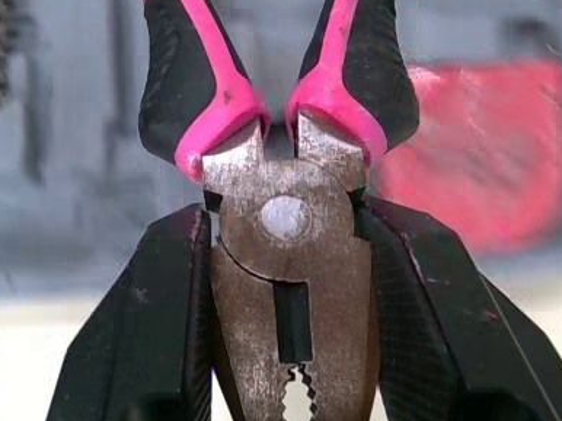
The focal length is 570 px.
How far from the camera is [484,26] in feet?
0.617

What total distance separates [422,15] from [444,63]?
18mm

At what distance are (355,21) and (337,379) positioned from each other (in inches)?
2.27

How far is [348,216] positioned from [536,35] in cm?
13.6

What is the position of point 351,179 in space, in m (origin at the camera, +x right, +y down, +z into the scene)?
(0.011, -0.005, 0.090)

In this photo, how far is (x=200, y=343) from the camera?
6.9cm

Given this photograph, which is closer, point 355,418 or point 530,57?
point 355,418

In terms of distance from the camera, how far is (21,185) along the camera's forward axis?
0.186 m

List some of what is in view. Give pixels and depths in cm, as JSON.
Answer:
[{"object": "pliers", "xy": [284, 216], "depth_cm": 8.6}]

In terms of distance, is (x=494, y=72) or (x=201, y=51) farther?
(x=494, y=72)

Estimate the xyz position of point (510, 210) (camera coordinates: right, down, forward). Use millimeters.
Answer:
(69, 0, 179)

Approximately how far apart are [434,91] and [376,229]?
10.6 cm

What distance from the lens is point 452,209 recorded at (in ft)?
0.586

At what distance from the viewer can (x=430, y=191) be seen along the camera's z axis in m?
0.179

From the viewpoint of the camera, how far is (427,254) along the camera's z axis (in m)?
0.076

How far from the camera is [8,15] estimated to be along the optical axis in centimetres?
18.8

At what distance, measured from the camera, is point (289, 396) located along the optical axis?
8.1 cm
